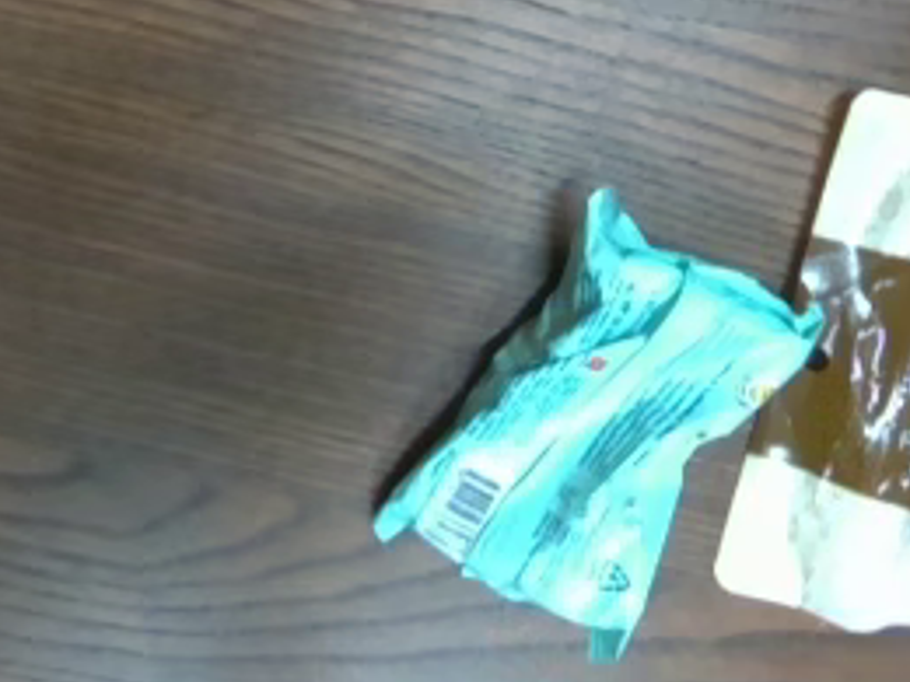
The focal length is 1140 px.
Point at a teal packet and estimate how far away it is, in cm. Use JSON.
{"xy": [659, 347], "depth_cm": 30.7}
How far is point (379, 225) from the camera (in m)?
0.334
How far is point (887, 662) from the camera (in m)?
0.353
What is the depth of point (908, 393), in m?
0.332
